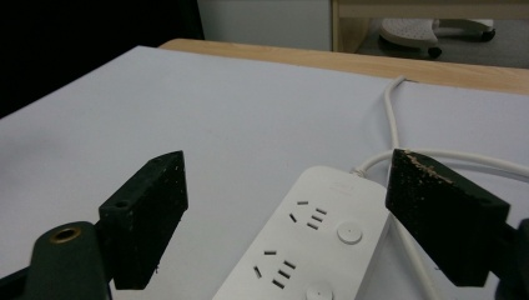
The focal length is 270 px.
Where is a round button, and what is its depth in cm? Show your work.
Position in the image: (349, 231)
Endpoints: (337, 233), (361, 233)
Apparent span = 361 - 337 = 24 px
Actual span ≈ 1.4 cm
Depth = focal length * actual span / apparent span = 270 * 1.4 / 24 = 15.8 cm
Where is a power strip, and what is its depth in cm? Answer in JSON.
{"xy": [307, 260], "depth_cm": 15.9}
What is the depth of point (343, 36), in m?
1.479
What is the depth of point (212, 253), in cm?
20.7
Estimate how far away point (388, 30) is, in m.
1.650
